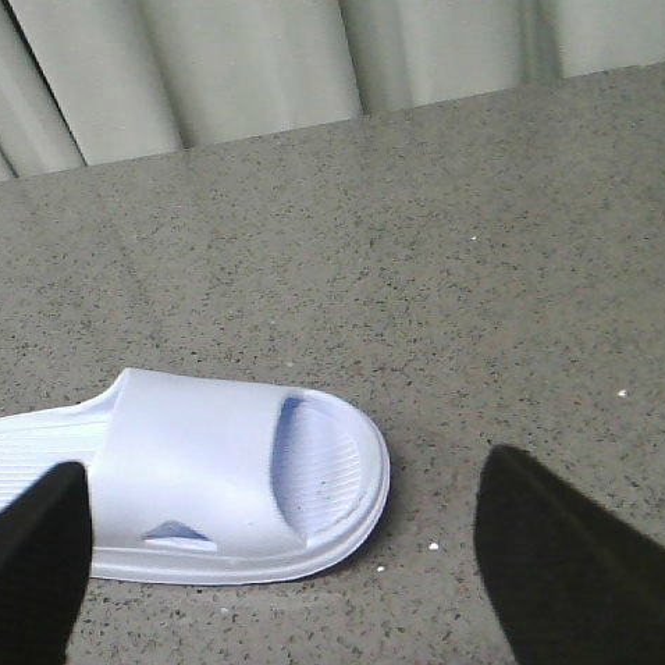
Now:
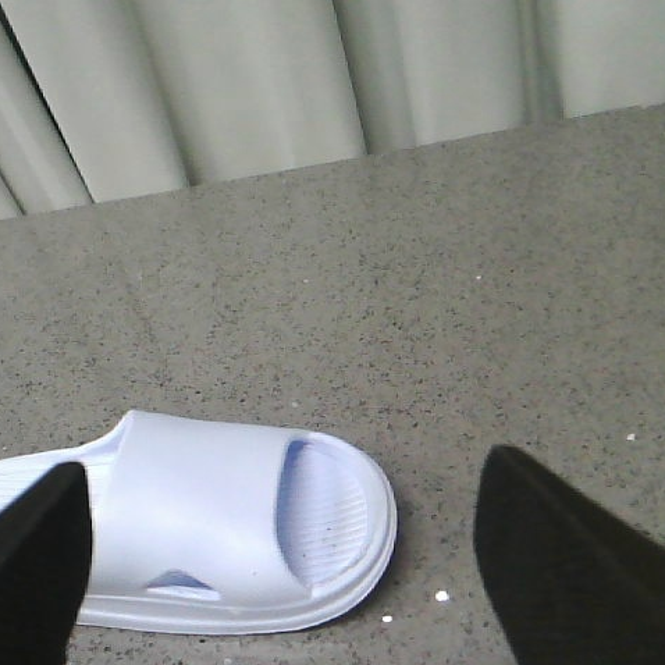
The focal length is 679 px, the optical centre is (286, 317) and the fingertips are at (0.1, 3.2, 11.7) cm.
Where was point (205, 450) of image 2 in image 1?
[201, 406]
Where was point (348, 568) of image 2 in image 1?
[342, 519]
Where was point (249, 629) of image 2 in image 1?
[246, 579]
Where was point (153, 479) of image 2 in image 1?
[150, 434]
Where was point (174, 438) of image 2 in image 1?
[170, 395]
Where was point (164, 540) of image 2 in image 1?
[161, 492]
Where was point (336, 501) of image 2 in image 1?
[330, 456]
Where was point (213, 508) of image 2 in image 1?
[209, 462]
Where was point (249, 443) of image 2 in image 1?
[245, 400]
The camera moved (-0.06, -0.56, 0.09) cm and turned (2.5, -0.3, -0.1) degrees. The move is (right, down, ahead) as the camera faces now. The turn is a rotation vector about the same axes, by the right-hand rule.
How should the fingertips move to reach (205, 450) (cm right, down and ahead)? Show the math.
Same point in image 1: (201, 406)
Lens distortion: small, but the point shifts too little to triangulate reliably
Estimated depth ~ 31.2 cm
Right of the camera = (x - centre x) * depth / focal length = (205 - 286) * 31.2 / 679 = -3.7 cm
Down from the camera = (y - centre y) * depth / focal length = (450 - 317) * 31.2 / 679 = 6.1 cm
Offset = (right, down, depth) - fingertips = (-3.7, 6.1, 31.2) - (0.1, 3.2, 11.7) = (-3.8, 2.9, 19.5) cm
Between the fingers? no
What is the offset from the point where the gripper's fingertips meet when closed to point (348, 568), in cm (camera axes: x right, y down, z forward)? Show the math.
Same point in image 1: (342, 519)
Lens distortion: small, but the point shifts too little to triangulate reliably
Estimated depth ~ 27.5 cm
Right of the camera = (x - centre x) * depth / focal length = (348 - 286) * 27.5 / 679 = 2.5 cm
Down from the camera = (y - centre y) * depth / focal length = (568 - 317) * 27.5 / 679 = 10.2 cm
Offset = (right, down, depth) - fingertips = (2.5, 10.2, 27.5) - (0.1, 3.2, 11.7) = (2.4, 7.0, 15.8) cm
Between the fingers? no
